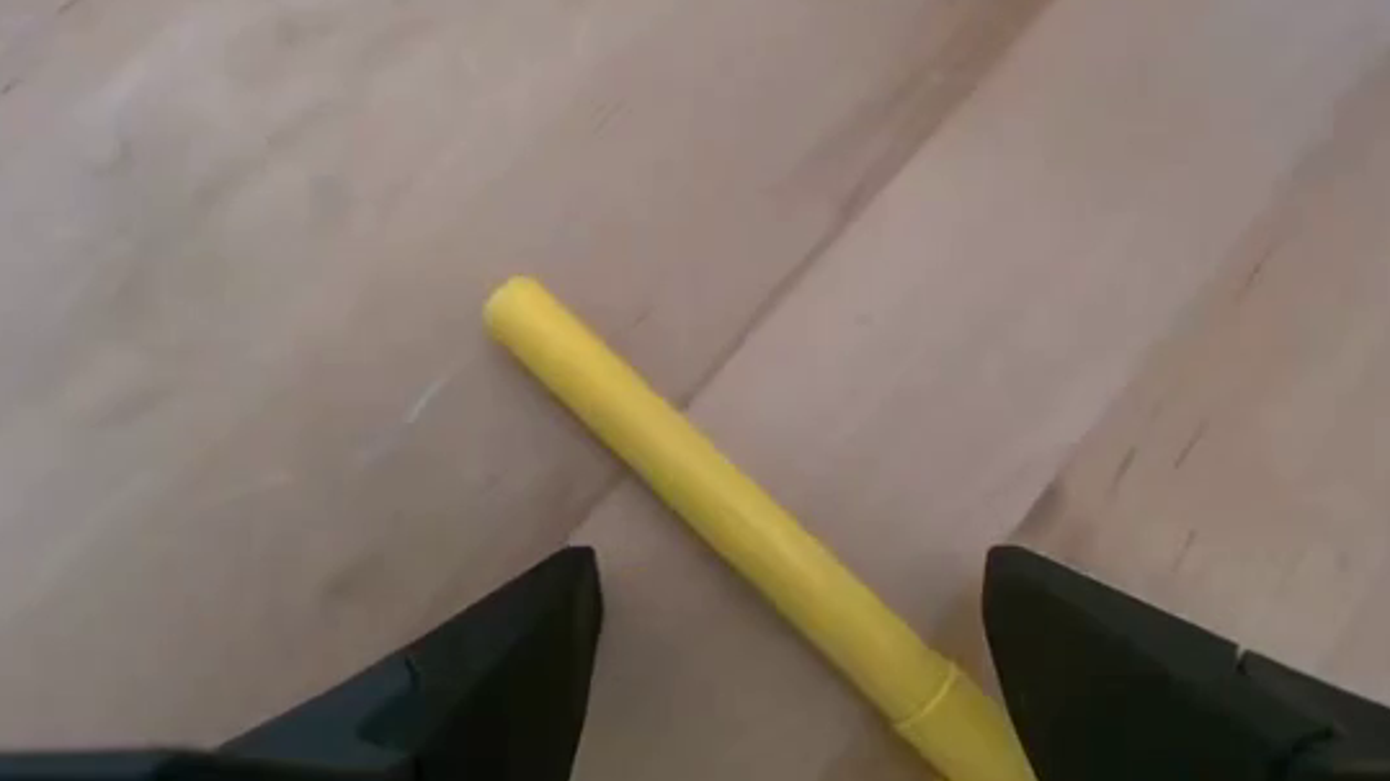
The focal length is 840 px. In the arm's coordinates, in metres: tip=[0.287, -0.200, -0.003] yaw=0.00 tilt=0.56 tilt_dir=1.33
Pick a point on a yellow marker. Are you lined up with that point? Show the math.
Yellow marker: pixel (728, 527)
Going straight down, the gripper lands at: (798, 592)
Offset right in the image ≈ -0.010 m
Offset up in the image ≈ 0.008 m
Image right, in the arm's axes = (cos(yaw), sin(yaw)) = (cos(0.00), sin(0.00)) = (1.000, 0.000)
Image up, in the arm's axes = (-sin(yaw), cos(yaw)) = (0.000, 1.000)
Move = offset right × image right + offset up × image up = -0.010 × (1.000, 0.000) + 0.008 × (0.000, 1.000) = (-0.010, 0.008) m
New position = tip + move = (0.287, -0.200) + (-0.010, 0.008) = (0.277, -0.192) m
Distance to move = √((-0.010)² + 0.008²) = 0.013 m
Lined up (within 0.02 m)? 0.013 < 0.02, so yes
